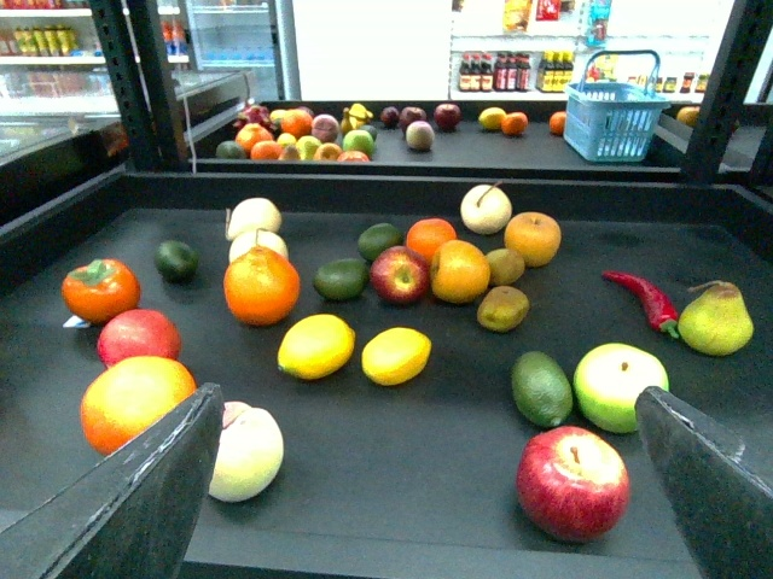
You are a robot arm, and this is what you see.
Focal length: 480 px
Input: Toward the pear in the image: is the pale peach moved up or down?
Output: up
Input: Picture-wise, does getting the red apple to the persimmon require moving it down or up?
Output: up
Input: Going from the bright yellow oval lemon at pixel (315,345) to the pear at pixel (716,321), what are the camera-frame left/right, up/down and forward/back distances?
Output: right 469 millimeters, up 25 millimeters, forward 32 millimeters
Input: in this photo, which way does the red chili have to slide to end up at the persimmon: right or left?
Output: left
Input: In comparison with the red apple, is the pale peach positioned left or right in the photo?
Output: left
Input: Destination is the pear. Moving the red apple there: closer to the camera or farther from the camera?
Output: farther
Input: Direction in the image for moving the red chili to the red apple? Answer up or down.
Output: down
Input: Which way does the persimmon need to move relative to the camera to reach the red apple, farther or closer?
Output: closer
